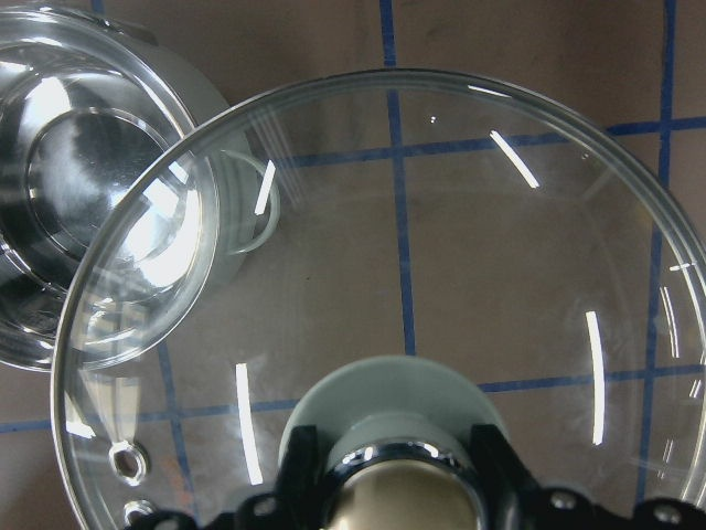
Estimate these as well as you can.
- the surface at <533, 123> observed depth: 7.1 in
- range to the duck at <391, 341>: can't see any duck
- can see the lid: yes
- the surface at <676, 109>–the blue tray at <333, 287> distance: no blue tray visible
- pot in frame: yes
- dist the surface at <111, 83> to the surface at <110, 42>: 3.4 in
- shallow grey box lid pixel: not in view
